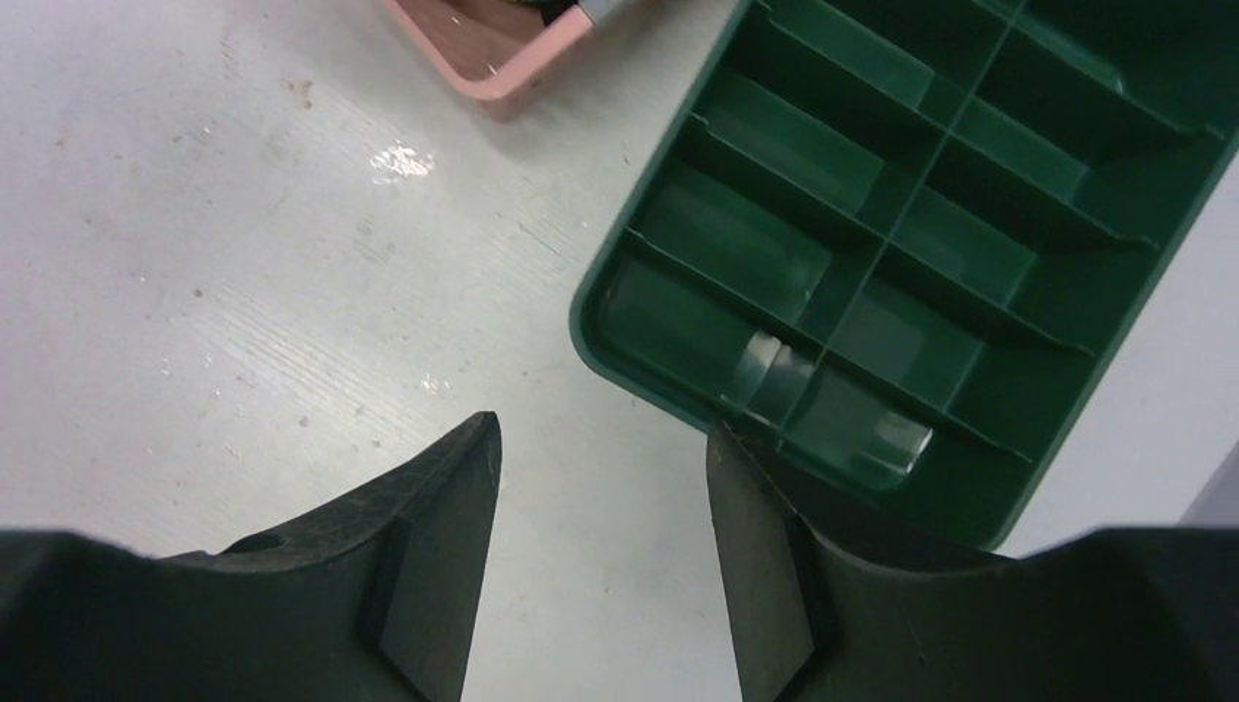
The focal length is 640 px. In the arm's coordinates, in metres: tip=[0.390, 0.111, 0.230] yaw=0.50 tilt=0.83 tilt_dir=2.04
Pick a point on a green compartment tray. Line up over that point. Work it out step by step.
Green compartment tray: at (900, 332)
Where the gripper would land: (594, 376)
Offset right in the picture ≈ 0.181 m
Offset up in the picture ≈ 0.019 m
Picture right, in the arm's axes = (cos(yaw), sin(yaw)) = (cos(0.50), sin(0.50)) = (0.878, 0.479)
Picture up, in the arm's axes = (-sin(yaw), cos(yaw)) = (-0.479, 0.878)
Move = offset right × picture right + offset up × picture up = 0.181 × (0.878, 0.479) + 0.019 × (-0.479, 0.878) = (0.150, 0.103) m
Goal = tip + move = (0.390, 0.111) + (0.150, 0.103) = (0.540, 0.214) m
Distance to move = √(0.150² + 0.103²) = 0.182 m
Lined up to begin with (within 0.02 m)? 0.182 ≥ 0.02, so no
